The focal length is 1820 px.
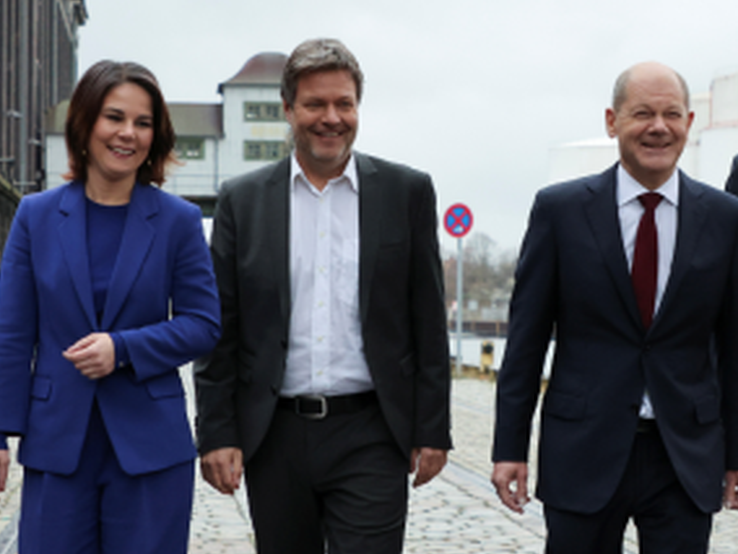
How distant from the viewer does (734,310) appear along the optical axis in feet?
15.5

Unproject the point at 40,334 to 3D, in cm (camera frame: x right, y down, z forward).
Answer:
(-84, 15, 481)

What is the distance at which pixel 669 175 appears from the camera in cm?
477

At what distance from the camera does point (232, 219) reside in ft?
16.4

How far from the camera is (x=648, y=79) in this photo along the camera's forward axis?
4.64 metres

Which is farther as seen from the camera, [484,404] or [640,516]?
[484,404]

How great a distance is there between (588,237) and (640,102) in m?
0.37

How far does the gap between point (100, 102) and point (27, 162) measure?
6724 cm

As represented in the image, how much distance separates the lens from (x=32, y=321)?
15.8 feet

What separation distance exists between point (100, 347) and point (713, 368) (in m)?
1.57

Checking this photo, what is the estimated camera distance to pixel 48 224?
4.81 m

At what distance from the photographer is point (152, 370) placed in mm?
4650

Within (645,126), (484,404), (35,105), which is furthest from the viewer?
(35,105)

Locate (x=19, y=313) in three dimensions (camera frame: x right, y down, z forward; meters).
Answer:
(-0.89, 0.09, 4.78)

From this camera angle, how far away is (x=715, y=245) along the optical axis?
467 centimetres

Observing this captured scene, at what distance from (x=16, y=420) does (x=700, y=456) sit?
175 cm

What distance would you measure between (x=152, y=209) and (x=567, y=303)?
1114mm

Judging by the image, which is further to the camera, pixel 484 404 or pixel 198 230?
pixel 484 404

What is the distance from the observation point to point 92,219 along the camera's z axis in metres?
4.85

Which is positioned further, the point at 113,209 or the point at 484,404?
the point at 484,404

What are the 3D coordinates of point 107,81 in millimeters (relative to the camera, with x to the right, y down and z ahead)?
(-667, -500, 4793)

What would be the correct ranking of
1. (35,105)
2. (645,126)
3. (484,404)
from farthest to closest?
(35,105)
(484,404)
(645,126)

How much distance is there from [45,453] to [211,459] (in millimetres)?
443
